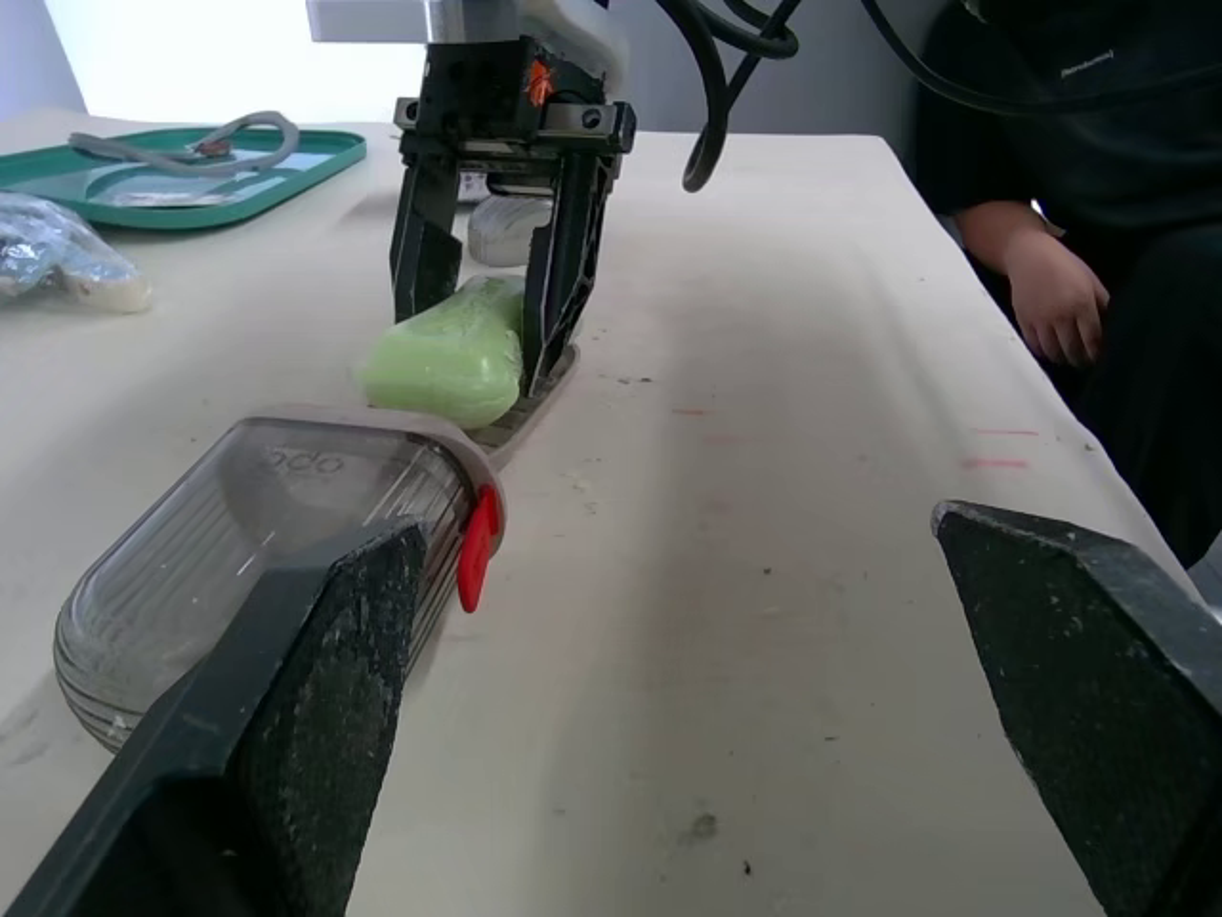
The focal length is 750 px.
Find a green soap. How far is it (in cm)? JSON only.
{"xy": [447, 363], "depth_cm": 20.8}
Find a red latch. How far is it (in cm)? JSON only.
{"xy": [485, 520], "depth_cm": 17.2}
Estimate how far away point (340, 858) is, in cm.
7.1
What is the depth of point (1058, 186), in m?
0.878
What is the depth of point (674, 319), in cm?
31.4
